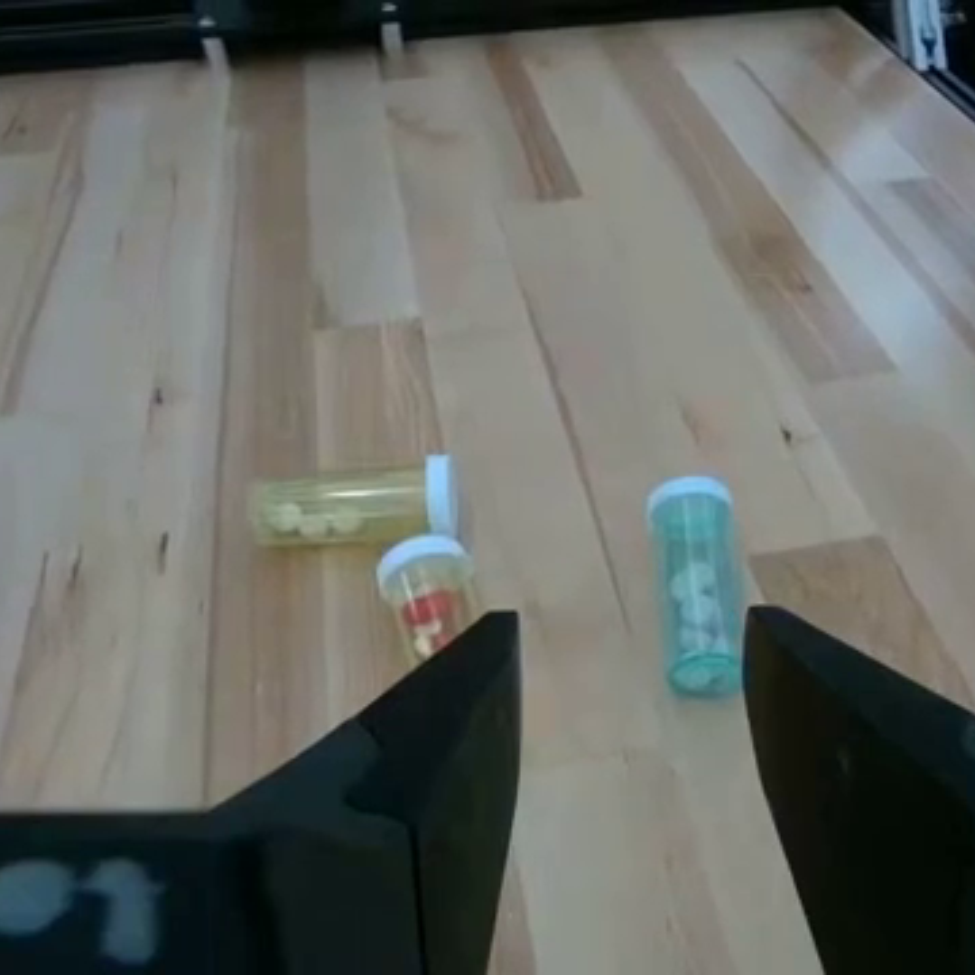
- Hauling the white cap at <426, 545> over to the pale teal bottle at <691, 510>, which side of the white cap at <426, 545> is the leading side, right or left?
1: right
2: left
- 1
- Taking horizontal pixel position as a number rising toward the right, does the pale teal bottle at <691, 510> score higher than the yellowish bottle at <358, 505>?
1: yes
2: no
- 1
